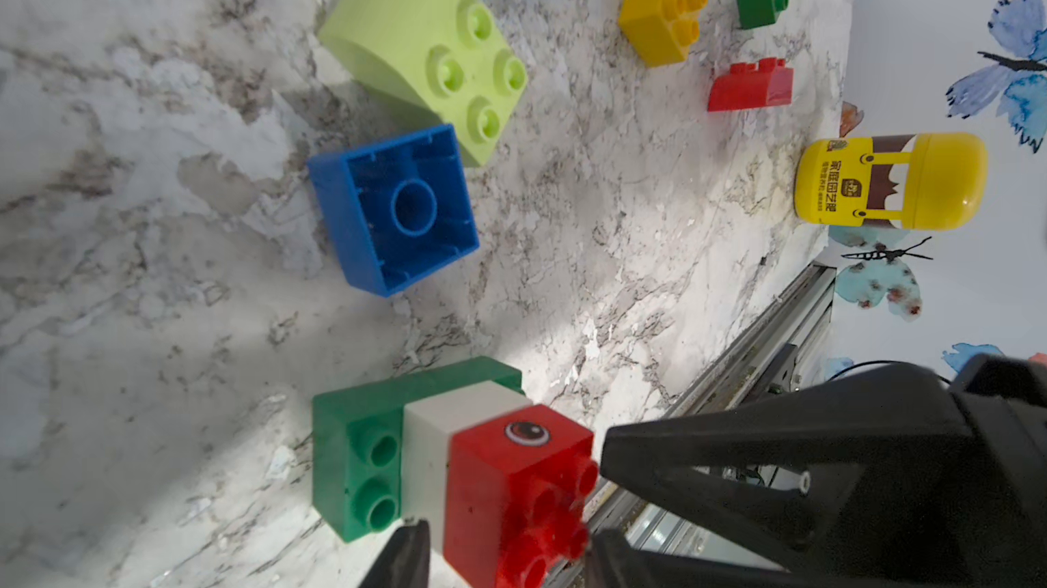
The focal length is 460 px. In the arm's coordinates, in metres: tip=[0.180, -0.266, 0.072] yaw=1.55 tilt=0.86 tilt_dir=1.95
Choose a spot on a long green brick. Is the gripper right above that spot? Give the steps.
Long green brick: pixel (354, 415)
Spot straight below the gripper: (469, 521)
Offset right in the picture: about -0.008 m
Offset up in the picture: about 0.016 m
Picture right, in the arm's axes = (cos(yaw), sin(yaw)) = (cos(1.55), sin(1.55)) = (0.021, 1.000)
Picture up, in the arm's axes = (-sin(yaw), cos(yaw)) = (-1.000, 0.021)
Move = offset right * picture right + offset up * picture up = -0.008 * (0.021, 1.000) + 0.016 * (-1.000, 0.021) = (-0.016, -0.008) m
New position = tip + move = (0.180, -0.266) + (-0.016, -0.008) = (0.164, -0.274) m
Distance to move = sqrt((-0.016)^2 + (-0.008)^2) = 0.018 m
Lined up (within 0.02 m)? 0.018 < 0.02, so yes
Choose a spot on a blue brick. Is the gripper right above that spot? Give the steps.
Blue brick: pixel (390, 190)
Spot straight below the gripper: (469, 521)
Offset right in the picture: about 0.000 m
Offset up in the picture: about 0.068 m
Picture right, in the arm's axes = (cos(yaw), sin(yaw)) = (cos(1.55), sin(1.55)) = (0.021, 1.000)
Picture up, in the arm's axes = (-sin(yaw), cos(yaw)) = (-1.000, 0.021)
Move = offset right * picture right + offset up * picture up = 0.000 * (0.021, 1.000) + 0.068 * (-1.000, 0.021) = (-0.068, 0.001) m
New position = tip + move = (0.180, -0.266) + (-0.068, 0.001) = (0.112, -0.265) m
Distance to move = sqrt((-0.068)^2 + 0.001^2) = 0.068 m
Lined up (within 0.02 m)? 0.068 >= 0.02, so no
